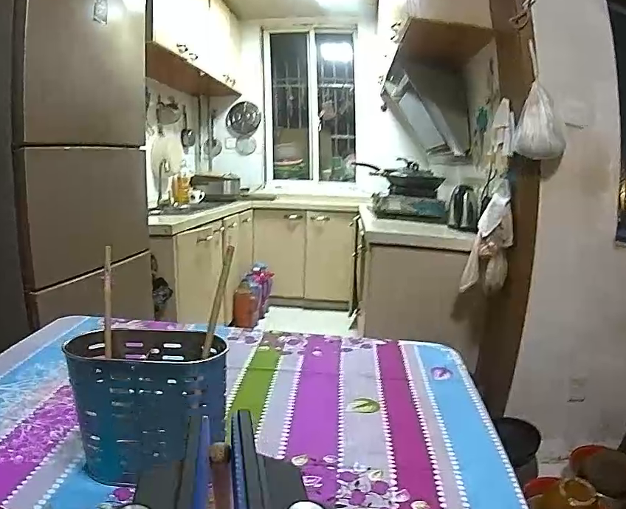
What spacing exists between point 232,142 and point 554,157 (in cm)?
277.0

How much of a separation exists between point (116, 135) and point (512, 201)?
4.367 ft

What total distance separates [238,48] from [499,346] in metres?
2.981

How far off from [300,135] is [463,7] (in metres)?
2.310

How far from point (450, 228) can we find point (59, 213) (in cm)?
166.5

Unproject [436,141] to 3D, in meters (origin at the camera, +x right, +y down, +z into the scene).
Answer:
(0.738, -0.666, 2.540)

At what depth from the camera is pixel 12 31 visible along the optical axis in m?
0.819

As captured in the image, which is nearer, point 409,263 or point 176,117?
point 409,263

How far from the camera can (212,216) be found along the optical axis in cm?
243.1

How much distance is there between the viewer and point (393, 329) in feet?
6.060

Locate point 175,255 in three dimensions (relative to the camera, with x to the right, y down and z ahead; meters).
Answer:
(-0.594, 0.001, 1.905)

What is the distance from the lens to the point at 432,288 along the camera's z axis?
1.793 m

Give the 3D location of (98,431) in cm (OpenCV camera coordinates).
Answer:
(-19.6, 16.3, 36.2)

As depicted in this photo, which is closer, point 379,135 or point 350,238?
point 350,238

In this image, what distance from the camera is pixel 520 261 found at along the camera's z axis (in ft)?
4.926

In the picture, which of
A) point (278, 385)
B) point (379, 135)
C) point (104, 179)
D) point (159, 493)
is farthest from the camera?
point (379, 135)

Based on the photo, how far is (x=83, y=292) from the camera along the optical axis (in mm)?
1100

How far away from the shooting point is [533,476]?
1.334 metres

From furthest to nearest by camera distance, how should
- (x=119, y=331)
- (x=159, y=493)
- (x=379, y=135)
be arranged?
(x=379, y=135)
(x=119, y=331)
(x=159, y=493)

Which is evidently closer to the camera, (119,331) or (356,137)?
(119,331)

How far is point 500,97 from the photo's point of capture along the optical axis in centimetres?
162.5

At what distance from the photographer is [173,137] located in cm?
310.5

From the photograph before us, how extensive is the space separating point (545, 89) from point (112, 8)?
55.23 inches
